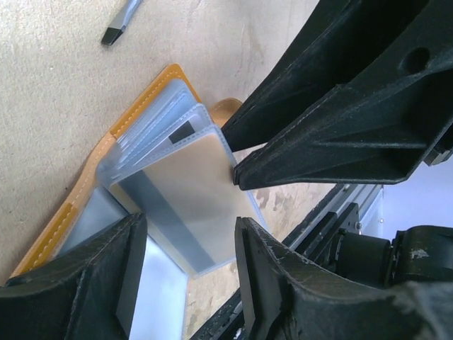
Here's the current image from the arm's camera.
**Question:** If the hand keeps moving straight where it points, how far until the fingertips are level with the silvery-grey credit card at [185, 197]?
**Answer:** 12 mm

